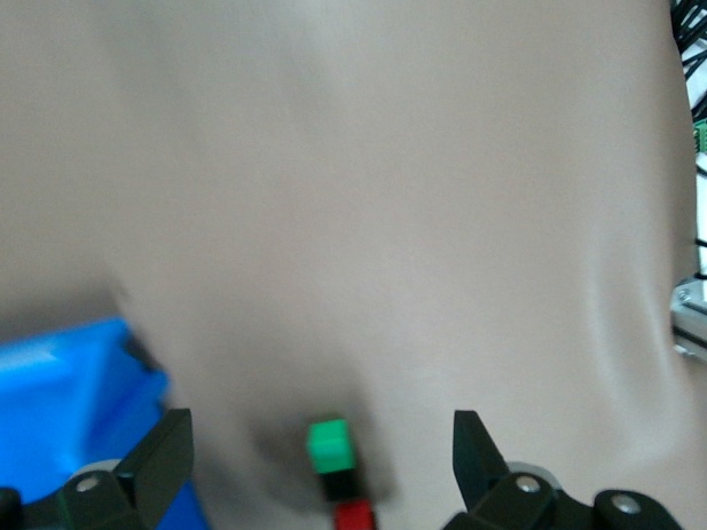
Is the green cube at pixel column 330, row 445 located more distant from the camera compared to point column 694, row 516? Return a boolean. -> False
Has point column 320, row 498 got more than 650 millimetres of space between it and the camera? Return a boolean. -> False
Estimate the distance from the camera to point column 32, row 20. -> 355 millimetres.
How far apart, point to point, are the green cube at pixel column 330, row 445 and point column 56, row 406? -> 264 millimetres.
